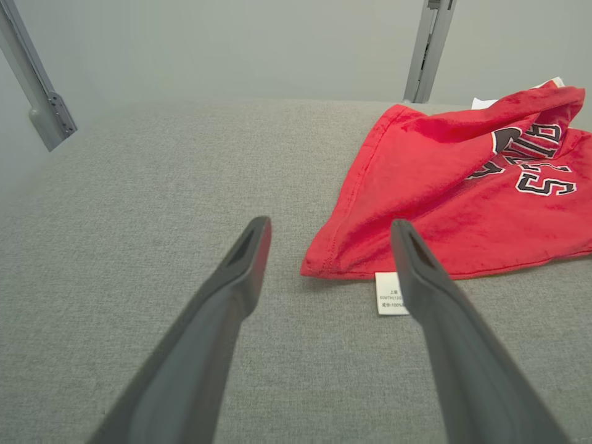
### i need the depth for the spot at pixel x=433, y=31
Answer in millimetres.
699 mm.

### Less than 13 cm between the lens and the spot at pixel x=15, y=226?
no

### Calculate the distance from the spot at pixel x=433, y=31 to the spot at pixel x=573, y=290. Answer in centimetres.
It comes to 72.3 cm.

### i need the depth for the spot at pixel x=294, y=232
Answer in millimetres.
266 mm, roughly.

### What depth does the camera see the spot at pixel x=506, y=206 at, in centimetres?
27.0 cm.

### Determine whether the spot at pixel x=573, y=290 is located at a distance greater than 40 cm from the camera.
no

